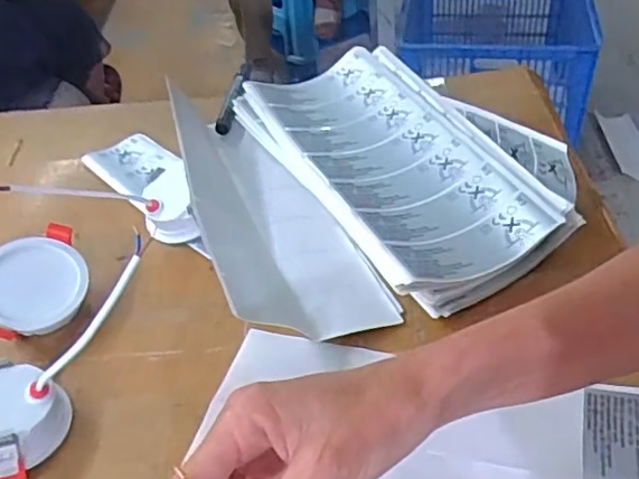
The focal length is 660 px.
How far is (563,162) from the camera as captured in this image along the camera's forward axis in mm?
474

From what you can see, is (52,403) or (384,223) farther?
(384,223)

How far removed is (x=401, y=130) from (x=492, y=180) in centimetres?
10.7

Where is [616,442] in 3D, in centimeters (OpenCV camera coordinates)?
(16.4, 11.2, 36.1)

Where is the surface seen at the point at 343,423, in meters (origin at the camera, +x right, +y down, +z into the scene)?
(0.010, 0.074, 0.267)

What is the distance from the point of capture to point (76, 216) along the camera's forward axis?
56.3 cm

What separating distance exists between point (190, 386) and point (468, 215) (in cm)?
22.6

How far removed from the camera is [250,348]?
0.419 metres

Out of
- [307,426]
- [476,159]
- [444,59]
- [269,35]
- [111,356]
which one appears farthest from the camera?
[269,35]

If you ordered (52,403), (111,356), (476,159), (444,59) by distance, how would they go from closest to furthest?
(52,403)
(111,356)
(476,159)
(444,59)

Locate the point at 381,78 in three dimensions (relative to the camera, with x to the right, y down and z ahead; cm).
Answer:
(5.7, -14.9, 61.2)

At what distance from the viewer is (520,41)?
7.307 feet

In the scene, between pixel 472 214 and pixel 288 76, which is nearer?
pixel 472 214

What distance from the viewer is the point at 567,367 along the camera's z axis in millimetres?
322

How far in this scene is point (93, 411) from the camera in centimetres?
41.5

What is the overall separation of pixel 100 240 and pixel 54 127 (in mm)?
205

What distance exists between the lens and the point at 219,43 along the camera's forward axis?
8.822 ft

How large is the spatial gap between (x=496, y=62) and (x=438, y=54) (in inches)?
5.83

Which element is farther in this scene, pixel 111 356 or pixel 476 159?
pixel 476 159

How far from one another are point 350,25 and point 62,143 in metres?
1.853

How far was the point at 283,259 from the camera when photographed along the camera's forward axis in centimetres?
47.9

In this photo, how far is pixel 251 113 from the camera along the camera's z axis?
61.0cm

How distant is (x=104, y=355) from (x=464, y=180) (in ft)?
0.939
